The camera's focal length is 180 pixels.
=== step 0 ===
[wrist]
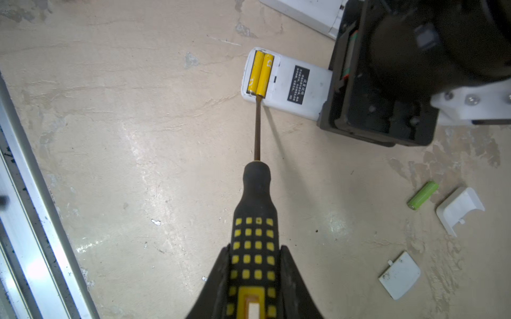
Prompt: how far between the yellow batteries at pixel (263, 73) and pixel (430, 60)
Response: About 13.7 centimetres, straight-line.

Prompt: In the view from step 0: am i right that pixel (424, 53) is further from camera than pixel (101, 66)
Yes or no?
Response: no

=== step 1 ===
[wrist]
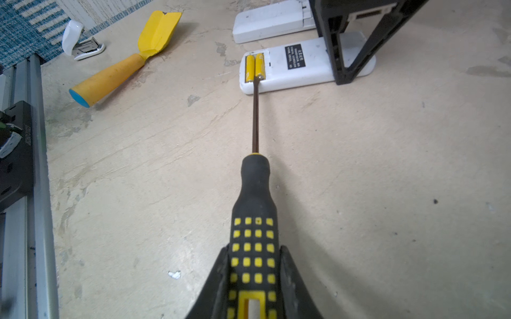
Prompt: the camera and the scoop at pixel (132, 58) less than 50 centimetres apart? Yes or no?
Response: yes

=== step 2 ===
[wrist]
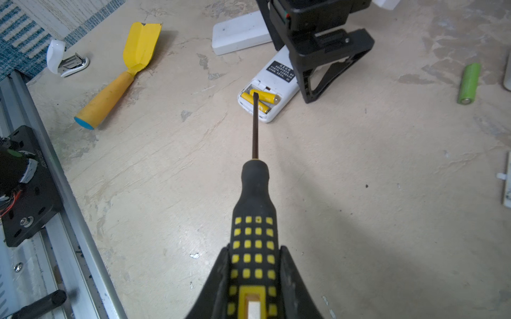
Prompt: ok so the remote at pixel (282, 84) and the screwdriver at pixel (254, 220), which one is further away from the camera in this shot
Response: The remote, it's more distant.

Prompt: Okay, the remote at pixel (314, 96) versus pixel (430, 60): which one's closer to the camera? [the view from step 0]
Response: That would be pixel (430, 60).

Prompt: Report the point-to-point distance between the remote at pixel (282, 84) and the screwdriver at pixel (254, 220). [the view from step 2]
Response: Roughly 17.3 centimetres in a straight line.

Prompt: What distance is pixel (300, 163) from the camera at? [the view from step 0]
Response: Pixel (300, 163) sits about 21.4 centimetres away.

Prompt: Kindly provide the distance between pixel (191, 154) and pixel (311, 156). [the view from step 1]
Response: Around 11.1 centimetres, point to point.

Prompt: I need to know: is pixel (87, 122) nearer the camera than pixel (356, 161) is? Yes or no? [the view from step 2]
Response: no

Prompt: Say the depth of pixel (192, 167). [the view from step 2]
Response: It's about 22.0 centimetres away.

